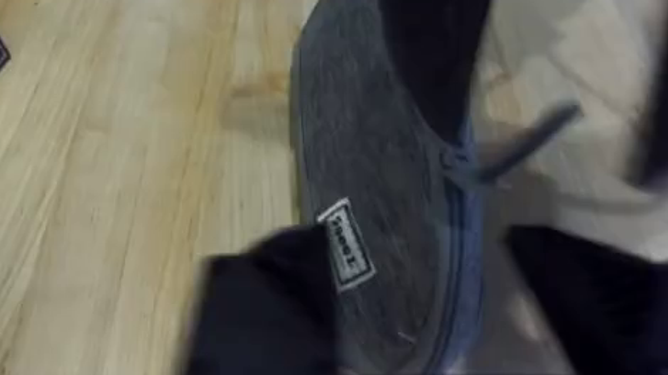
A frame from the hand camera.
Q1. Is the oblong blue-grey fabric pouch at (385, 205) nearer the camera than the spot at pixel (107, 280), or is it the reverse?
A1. The oblong blue-grey fabric pouch at (385, 205), it seems.

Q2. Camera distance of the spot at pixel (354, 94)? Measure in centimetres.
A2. Looks like 23.1 cm.

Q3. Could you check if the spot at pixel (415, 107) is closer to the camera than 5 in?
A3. no

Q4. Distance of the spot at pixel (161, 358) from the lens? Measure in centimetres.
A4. About 23.5 cm.

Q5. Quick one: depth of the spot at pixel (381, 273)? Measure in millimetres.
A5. Approximately 203 mm.

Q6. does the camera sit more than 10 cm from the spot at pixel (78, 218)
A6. yes

